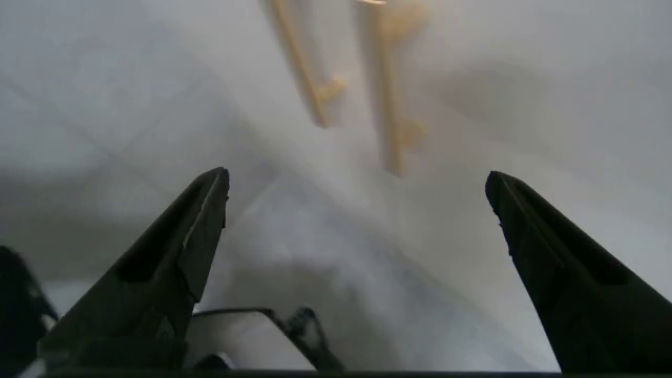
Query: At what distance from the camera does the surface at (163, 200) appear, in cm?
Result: 69.6 centimetres.
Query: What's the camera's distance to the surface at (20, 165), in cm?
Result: 48.4 centimetres.
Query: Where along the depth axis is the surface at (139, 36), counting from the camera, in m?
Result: 0.494 metres.
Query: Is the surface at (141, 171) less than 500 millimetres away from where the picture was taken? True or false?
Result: False.
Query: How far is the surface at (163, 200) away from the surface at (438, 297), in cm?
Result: 60.4 centimetres.
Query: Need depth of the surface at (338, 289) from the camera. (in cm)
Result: 80.3 centimetres.
